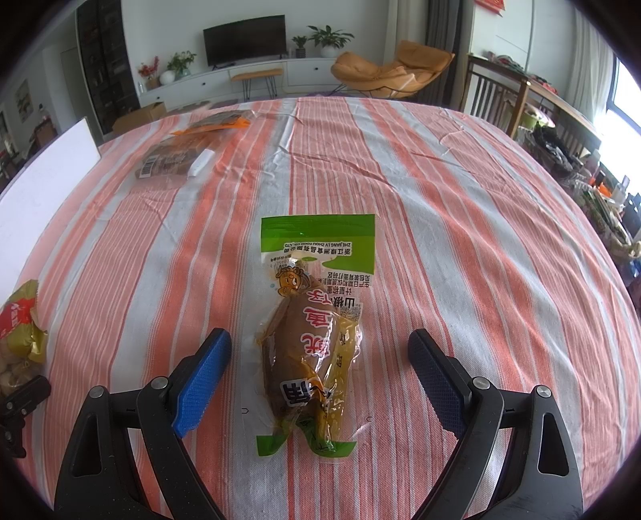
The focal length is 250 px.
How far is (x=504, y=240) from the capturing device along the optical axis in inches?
6.12

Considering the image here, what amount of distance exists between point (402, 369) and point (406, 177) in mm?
164

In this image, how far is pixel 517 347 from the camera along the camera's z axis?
104mm

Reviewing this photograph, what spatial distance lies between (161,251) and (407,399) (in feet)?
0.589

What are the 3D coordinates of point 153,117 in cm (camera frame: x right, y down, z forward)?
(-174.8, -157.6, 185.4)

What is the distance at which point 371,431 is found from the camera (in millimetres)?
88

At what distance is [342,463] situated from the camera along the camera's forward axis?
0.080 meters

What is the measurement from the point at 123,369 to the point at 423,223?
217mm

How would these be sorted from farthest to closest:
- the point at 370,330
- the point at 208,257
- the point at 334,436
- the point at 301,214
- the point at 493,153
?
the point at 493,153 > the point at 301,214 > the point at 208,257 > the point at 370,330 > the point at 334,436

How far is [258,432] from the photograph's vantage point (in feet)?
0.292

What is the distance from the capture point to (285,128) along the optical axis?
269mm

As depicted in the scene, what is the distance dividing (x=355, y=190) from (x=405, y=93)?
166.0cm

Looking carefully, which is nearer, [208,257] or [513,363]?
[513,363]

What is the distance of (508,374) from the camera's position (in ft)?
0.313

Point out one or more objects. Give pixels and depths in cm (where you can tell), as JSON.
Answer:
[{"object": "longan bag", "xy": [20, 328]}, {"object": "brown snack", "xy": [313, 340], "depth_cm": 9.0}, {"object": "striped tablecloth", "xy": [461, 240], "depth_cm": 15.3}]

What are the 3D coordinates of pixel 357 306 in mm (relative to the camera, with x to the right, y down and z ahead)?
(19, 19, 115)

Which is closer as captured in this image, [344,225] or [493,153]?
[344,225]

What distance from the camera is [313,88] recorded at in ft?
6.614
